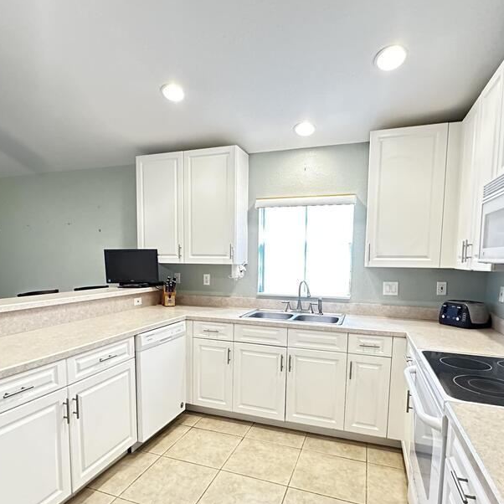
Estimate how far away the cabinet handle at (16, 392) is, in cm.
158.0
